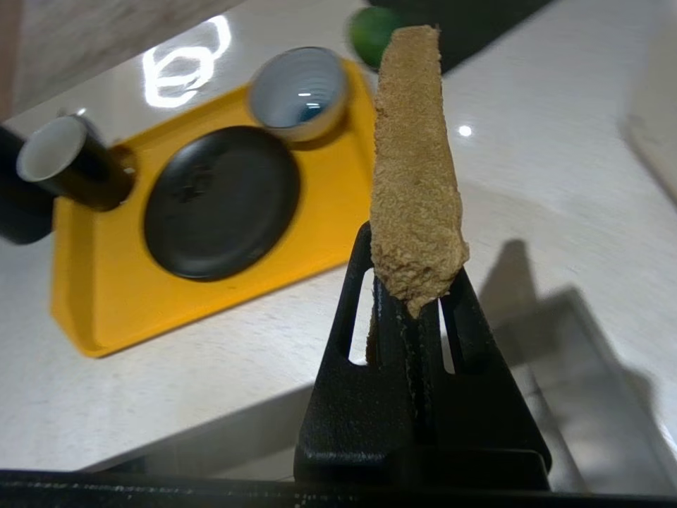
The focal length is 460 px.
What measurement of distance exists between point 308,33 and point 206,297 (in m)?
0.38

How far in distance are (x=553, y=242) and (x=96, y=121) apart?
0.64m

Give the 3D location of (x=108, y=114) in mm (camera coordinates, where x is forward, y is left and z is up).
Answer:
(675, 335, 204)

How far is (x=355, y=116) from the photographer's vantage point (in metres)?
0.50

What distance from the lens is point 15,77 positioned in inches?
97.98

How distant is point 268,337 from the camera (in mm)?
461

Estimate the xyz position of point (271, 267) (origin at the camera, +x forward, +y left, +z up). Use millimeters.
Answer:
(491, 71, -14)

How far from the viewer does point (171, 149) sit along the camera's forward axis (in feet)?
2.00

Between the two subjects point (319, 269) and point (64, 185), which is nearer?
point (319, 269)

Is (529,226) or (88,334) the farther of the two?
(88,334)

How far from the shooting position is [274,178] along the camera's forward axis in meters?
0.52

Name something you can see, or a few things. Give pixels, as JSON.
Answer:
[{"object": "bread", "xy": [415, 162]}]

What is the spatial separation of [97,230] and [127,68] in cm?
27.7

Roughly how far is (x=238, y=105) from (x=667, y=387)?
21.68 inches

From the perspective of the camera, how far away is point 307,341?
1.464ft

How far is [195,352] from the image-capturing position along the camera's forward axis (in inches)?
18.96

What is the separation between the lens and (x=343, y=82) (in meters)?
0.49

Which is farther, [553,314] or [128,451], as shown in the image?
[128,451]
